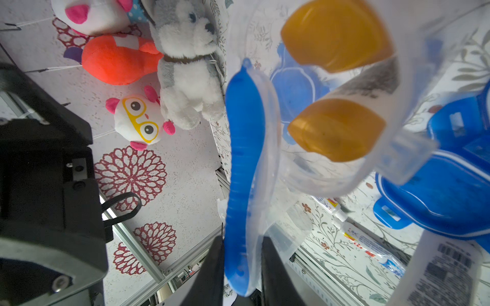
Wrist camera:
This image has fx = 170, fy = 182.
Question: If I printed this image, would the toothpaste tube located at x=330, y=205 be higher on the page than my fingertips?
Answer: Yes.

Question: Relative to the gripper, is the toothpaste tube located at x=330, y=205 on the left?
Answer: No.

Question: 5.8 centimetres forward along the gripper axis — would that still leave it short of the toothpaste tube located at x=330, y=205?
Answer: Yes.

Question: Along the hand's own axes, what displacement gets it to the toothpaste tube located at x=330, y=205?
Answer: 12.6 centimetres right, 9.1 centimetres down and 12.7 centimetres forward.

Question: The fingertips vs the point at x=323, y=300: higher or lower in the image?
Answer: Higher.

